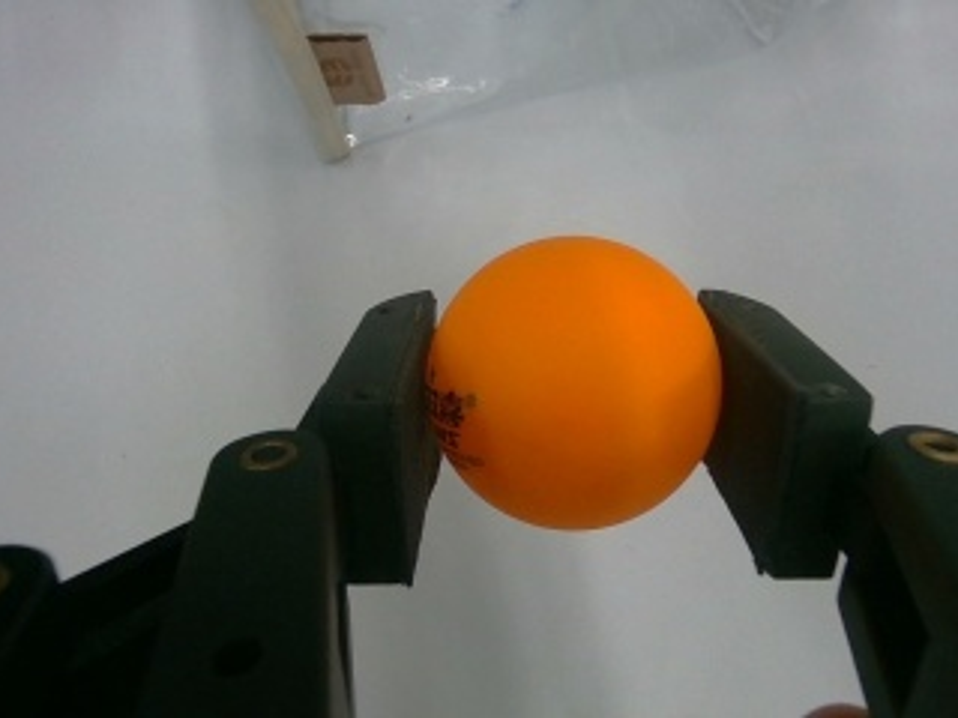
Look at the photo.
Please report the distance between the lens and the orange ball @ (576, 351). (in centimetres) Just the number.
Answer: 8.5
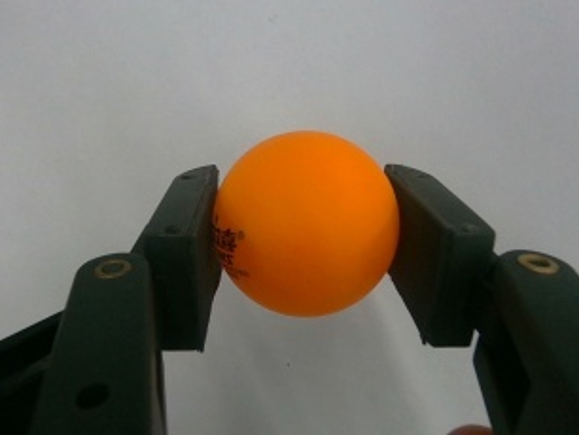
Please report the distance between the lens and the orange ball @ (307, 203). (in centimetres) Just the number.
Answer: 8.4
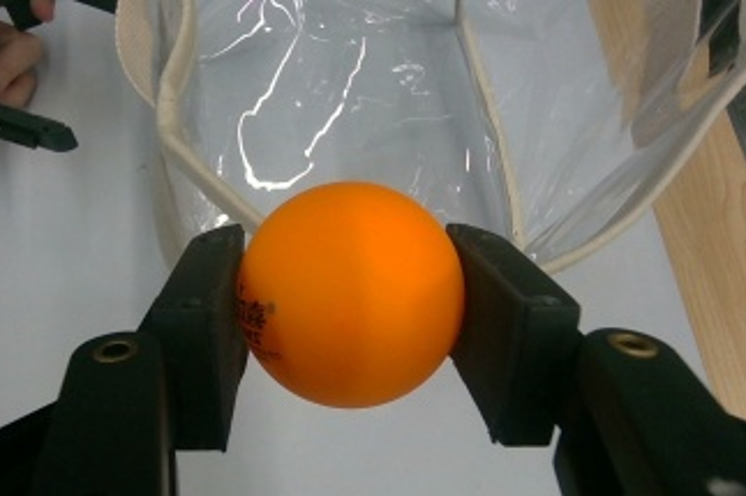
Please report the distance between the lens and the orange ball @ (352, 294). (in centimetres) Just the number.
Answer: 8.5
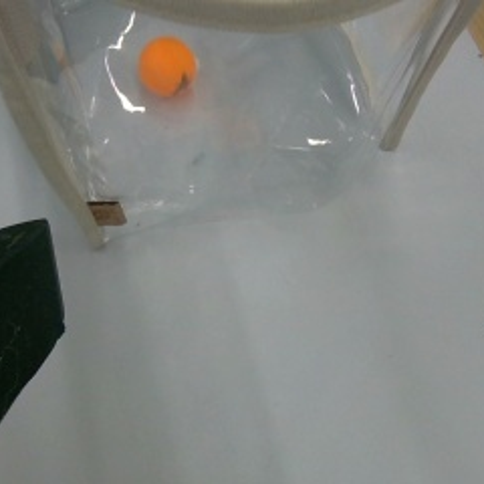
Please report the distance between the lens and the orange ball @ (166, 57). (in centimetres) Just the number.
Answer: 30.7
